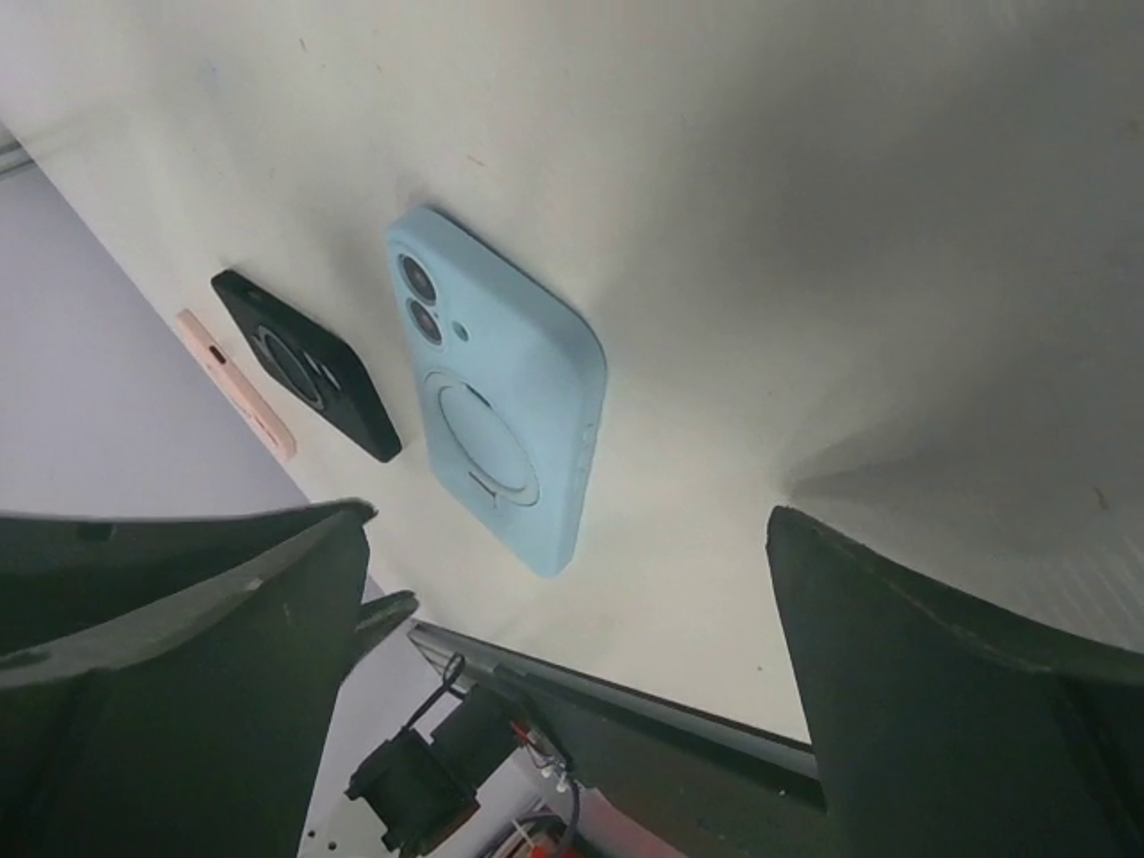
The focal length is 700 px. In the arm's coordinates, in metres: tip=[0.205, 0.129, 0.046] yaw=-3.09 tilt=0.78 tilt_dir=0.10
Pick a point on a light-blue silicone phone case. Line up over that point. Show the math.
Light-blue silicone phone case: pixel (510, 367)
Going straight down, the gripper lands at: (679, 423)
Offset right in the image ≈ -0.050 m
Offset up in the image ≈ -0.009 m (measured in the arm's xy plane; from this camera angle, the point appears above the landing spot)
Image right, in the arm's axes = (cos(yaw), sin(yaw)) = (cos(-3.09), sin(-3.09)) = (-0.999, -0.052)
Image up, in the arm's axes = (-sin(yaw), cos(yaw)) = (0.052, -0.999)
Move = offset right * image right + offset up * image up = -0.050 * (-0.999, -0.052) + (-0.009) * (0.052, -0.999) = (0.049, 0.012) m
Target = tip + move = (0.205, 0.129) + (0.049, 0.012) = (0.254, 0.141) m
Length of the move = sqrt(0.049^2 + 0.012^2) = 0.050 m
Lined up before moving (within 0.02 m)? 0.050 >= 0.02, so no
